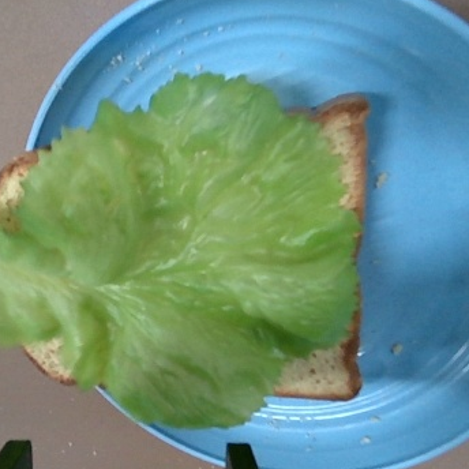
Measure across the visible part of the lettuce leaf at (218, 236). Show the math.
Physical size ≈ 13.5 cm
Edge pixels: (22, 344), (337, 172)
Apparent size = √((337 - 22)² + (344 - 172)²) = 359 px
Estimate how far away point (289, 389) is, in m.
0.213
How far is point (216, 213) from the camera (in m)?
0.173
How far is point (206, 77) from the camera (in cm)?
16.1
